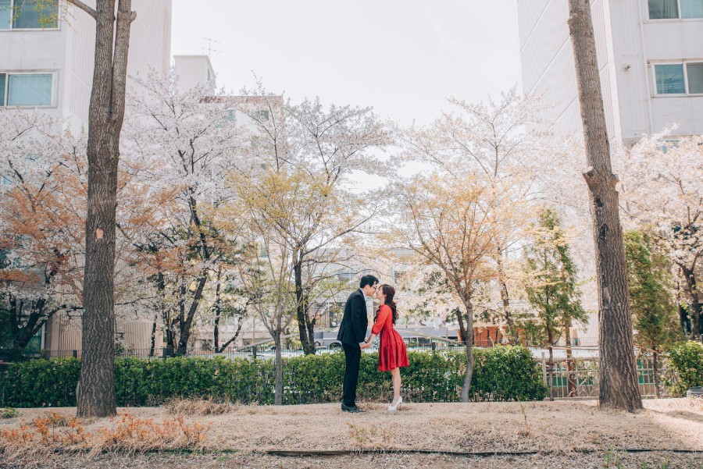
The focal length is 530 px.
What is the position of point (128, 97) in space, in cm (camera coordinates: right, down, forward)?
(-644, -397, 1536)

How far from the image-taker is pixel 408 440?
5676 millimetres

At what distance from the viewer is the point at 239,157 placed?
49.5ft

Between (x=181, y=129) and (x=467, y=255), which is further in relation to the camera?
(x=181, y=129)

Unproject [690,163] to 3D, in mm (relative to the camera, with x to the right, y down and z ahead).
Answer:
(10433, -2190, 16375)

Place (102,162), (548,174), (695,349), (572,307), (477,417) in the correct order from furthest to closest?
(548,174), (572,307), (695,349), (102,162), (477,417)

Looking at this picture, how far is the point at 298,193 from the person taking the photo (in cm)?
1046

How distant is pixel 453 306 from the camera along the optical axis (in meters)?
15.7

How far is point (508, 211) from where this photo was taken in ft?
35.6

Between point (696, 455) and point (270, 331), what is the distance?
281 inches

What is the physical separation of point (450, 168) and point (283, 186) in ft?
32.6

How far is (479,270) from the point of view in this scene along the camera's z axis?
1160 centimetres

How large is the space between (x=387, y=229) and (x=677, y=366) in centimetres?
698

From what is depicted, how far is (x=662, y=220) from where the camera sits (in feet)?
54.7

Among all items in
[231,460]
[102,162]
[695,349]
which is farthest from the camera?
[695,349]

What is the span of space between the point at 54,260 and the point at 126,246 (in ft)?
5.30

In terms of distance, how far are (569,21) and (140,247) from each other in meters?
11.6

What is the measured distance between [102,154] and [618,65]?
770 inches

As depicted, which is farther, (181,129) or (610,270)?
(181,129)

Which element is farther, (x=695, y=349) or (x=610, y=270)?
(x=695, y=349)

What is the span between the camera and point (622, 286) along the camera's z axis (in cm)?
743

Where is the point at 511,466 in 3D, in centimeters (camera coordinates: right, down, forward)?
(156, 227, 520)

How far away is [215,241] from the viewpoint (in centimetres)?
1381
